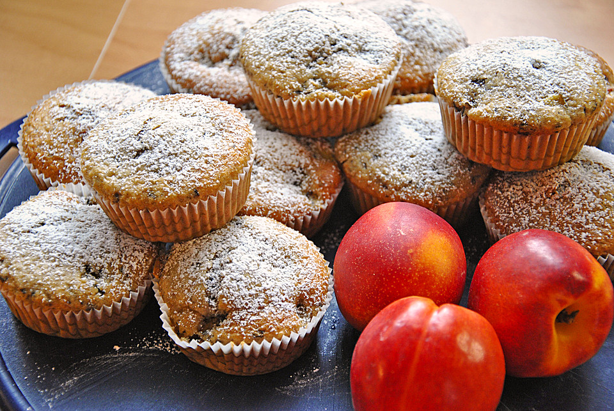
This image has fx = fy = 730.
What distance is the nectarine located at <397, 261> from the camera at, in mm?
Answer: 282 millimetres.
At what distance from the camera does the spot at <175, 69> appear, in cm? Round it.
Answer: 40 centimetres.
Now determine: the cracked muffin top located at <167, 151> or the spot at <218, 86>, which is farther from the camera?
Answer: The spot at <218, 86>.
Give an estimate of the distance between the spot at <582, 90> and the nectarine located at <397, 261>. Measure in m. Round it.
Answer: 0.11 metres.
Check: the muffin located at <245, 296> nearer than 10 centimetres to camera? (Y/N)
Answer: N.
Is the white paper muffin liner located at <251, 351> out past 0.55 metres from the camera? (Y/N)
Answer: N.
